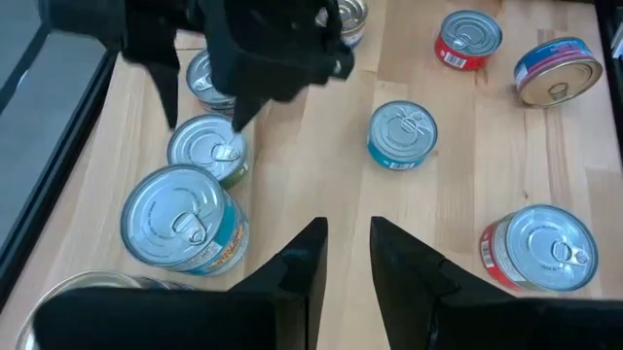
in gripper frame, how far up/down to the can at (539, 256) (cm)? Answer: You'd move 12.3cm down.
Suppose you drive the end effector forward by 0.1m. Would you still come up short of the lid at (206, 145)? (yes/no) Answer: yes
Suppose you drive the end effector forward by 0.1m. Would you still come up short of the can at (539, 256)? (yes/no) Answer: yes
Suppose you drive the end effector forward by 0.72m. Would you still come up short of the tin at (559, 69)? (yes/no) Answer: no
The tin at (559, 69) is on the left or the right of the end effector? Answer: I'm going with right.
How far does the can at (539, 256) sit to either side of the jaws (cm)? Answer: About 21.2cm to the right.
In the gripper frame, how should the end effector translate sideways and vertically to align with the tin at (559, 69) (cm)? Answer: It's 28.5cm to the right and 5.0cm up in the gripper's frame.
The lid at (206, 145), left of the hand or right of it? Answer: Hmm, left.
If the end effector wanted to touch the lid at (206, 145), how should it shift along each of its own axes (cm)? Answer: The TCP reaches the lid at (206, 145) after a tool-frame translation of 12.6cm to the left, 2.7cm down and 23.2cm forward.
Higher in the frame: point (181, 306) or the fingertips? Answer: In the frame, the fingertips appear higher than point (181, 306).
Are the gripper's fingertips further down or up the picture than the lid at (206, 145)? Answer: The gripper's fingertips are further down in the picture.
